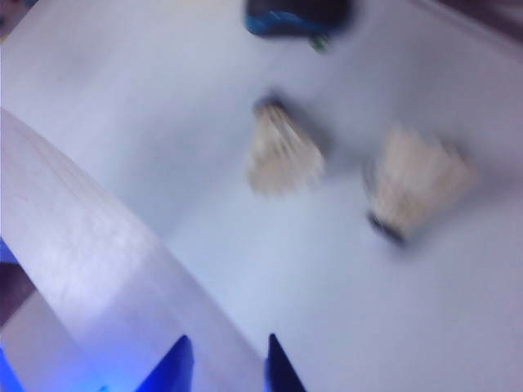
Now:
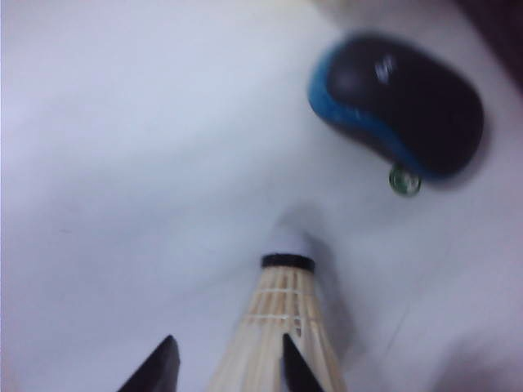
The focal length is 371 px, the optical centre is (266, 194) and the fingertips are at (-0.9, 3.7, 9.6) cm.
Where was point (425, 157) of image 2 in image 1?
[317, 19]
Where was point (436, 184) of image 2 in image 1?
[342, 37]
